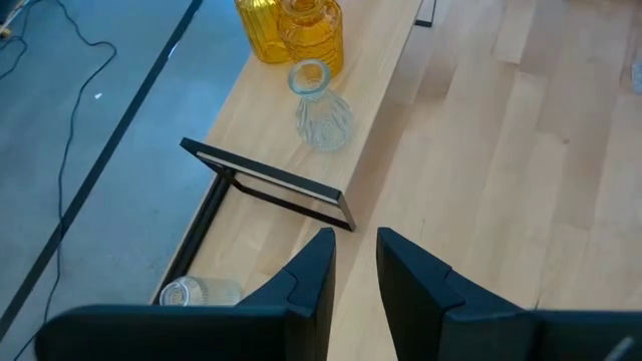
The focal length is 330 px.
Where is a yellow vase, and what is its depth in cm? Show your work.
Location: (311, 19)
Endpoints: (282, 38), (342, 38)
Apparent size = 342 − 282 = 60 px
Actual size ≈ 6.8 cm
Depth = focal length × actual size ÷ apparent size = 330 × 6.8 ÷ 60 = 37.4 cm
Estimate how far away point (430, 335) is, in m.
0.06
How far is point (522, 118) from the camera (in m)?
0.50
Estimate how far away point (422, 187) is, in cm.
49.2
